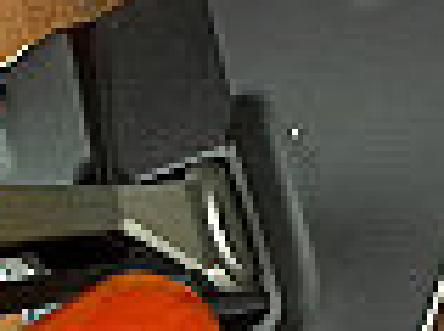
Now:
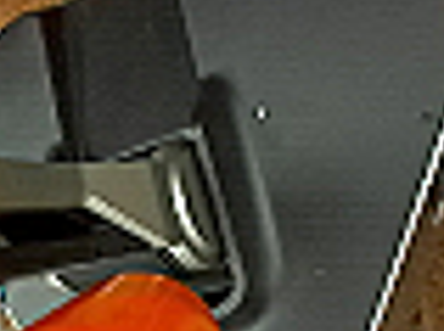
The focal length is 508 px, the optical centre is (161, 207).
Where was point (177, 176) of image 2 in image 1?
[210, 195]
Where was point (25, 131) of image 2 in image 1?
[54, 148]
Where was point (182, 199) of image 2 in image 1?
[216, 217]
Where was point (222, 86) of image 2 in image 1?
[255, 104]
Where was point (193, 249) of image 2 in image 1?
[228, 270]
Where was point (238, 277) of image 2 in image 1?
[273, 298]
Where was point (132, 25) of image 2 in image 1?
[161, 41]
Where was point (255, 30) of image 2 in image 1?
[290, 47]
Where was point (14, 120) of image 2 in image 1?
[43, 136]
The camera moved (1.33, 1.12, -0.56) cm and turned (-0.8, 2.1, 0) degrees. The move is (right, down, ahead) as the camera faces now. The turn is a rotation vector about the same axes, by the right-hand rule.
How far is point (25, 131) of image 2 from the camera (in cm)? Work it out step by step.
Same point in image 1: (54, 148)
Lens distortion: small
With the camera's turn undone = (54, 148) rotated by (0.8, -2.1, 0) degrees = (34, 140)
Shift in x = 34 - 25 = 9 px, too small to triangulate
Estimated depth ≈ 64.2 cm
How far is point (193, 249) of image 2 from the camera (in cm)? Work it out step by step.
Same point in image 1: (228, 270)
Lens distortion: small
With the camera's turn undone = (228, 270) rotated by (0.8, -2.1, 0) degrees = (209, 263)
Shift in x = 209 - 193 = 16 px
Pixels from centre = 209 - 161 = 48 px
Depth = (focal length × move right - pixels from centre × move ahead) / shift = (508 × 1.33 - 48 × (-0.56)) / 16 = (675.64 - (-26.88)) / 16 = 702.52 / 16 = 43.9 cm
